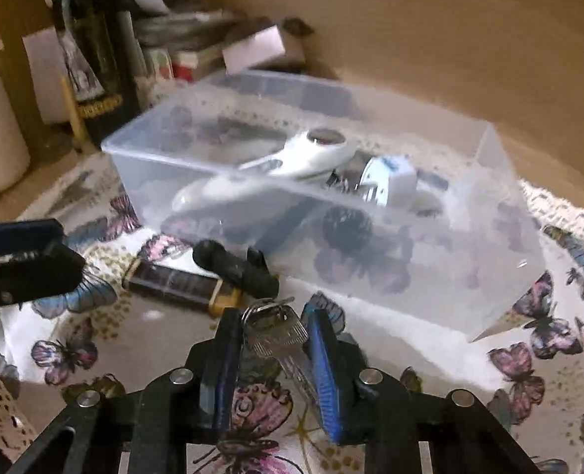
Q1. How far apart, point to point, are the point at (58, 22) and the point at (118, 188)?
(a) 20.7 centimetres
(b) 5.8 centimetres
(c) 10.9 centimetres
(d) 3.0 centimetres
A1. a

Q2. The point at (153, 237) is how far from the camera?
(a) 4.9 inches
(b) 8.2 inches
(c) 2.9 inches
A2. b

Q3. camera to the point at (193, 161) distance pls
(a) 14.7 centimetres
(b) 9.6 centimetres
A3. a

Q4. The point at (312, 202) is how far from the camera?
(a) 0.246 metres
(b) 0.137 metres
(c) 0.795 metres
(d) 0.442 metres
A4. b

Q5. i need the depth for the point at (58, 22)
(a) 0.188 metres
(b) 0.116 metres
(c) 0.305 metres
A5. a

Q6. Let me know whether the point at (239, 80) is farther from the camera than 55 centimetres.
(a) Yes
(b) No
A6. b

